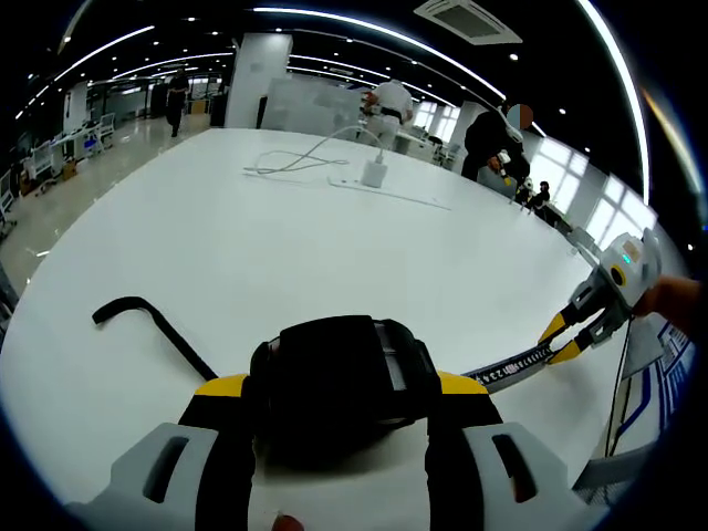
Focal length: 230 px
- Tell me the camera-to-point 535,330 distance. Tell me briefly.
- Looking through the camera, point 535,330 is about 25 cm away.
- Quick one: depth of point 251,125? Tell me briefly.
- From where the picture was taken, point 251,125 is about 334 cm away.
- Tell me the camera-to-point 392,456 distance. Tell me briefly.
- Looking through the camera, point 392,456 is about 11 cm away.
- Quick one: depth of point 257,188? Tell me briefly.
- The z-distance from the camera to point 257,188 is 34 cm.
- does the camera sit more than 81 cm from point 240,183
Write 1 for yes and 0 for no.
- 0
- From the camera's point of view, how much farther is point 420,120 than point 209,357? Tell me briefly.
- Measured from the camera, point 420,120 sits behind point 209,357 by 508 cm.
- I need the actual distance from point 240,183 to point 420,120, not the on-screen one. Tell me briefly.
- The direct distance between point 240,183 and point 420,120 works out to 660 cm.
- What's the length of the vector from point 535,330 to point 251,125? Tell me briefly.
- The estimated distance from point 251,125 to point 535,330 is 454 cm.
